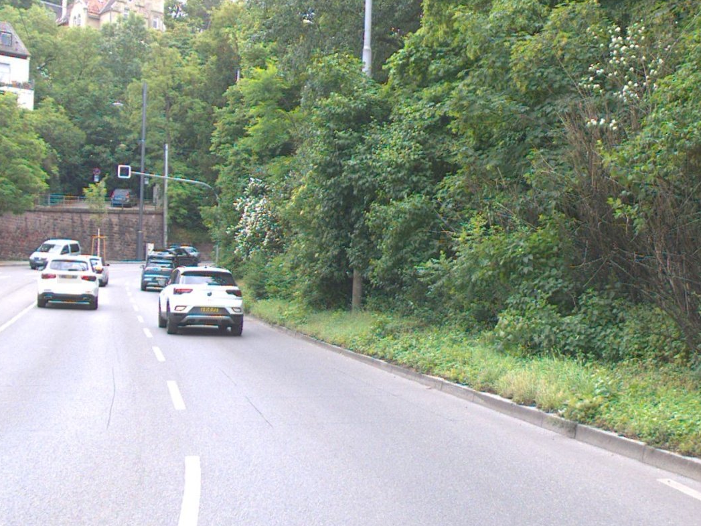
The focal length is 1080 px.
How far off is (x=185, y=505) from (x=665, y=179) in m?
7.44

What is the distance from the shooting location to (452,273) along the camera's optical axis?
1805 cm

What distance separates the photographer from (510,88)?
62.7ft

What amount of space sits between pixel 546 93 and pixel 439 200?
472cm

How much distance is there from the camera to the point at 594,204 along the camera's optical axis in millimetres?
15065

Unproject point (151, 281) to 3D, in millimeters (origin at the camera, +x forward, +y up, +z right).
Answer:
(53927, -890, -9704)

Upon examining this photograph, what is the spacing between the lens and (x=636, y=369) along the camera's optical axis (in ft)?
44.3

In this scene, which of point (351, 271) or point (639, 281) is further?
point (351, 271)

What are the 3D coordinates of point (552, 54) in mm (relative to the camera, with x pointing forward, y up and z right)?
(16863, 3121, 3179)

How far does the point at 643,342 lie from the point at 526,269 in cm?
241

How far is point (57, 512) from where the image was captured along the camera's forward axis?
291 inches

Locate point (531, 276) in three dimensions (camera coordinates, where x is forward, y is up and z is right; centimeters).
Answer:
(1584, -19, 268)

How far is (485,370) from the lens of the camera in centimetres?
1416

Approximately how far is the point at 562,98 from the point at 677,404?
9.53 m

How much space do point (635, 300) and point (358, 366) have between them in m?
5.25

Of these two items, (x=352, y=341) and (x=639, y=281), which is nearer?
(x=639, y=281)

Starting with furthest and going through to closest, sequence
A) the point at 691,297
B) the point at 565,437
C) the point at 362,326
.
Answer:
the point at 362,326
the point at 691,297
the point at 565,437

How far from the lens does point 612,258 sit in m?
15.5

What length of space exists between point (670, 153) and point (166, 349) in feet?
38.0

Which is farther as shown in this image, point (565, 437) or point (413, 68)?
point (413, 68)

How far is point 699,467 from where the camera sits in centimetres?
824

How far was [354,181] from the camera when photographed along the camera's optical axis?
24848mm

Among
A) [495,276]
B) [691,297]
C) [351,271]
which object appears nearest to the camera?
[691,297]
